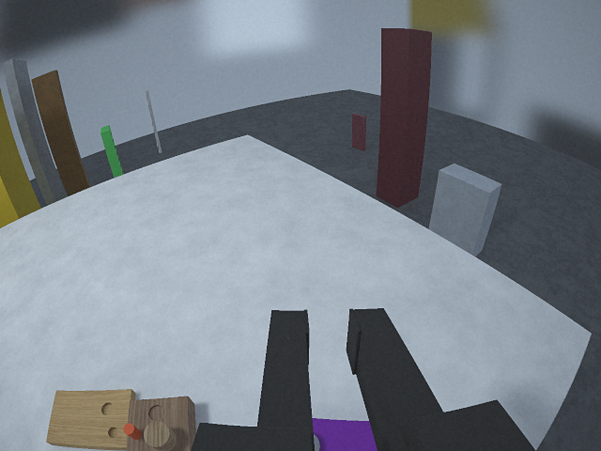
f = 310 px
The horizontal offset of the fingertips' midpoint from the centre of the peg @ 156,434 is 159 mm.
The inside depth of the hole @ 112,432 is 5 mm.
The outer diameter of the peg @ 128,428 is 13 mm.
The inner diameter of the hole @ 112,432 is 14 mm.
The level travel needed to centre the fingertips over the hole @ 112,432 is 231 mm.
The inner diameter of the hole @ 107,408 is 18 mm.
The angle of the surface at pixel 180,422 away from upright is 90°.
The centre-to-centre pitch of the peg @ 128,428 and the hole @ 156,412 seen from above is 35 mm.
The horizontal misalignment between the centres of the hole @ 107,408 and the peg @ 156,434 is 93 mm.
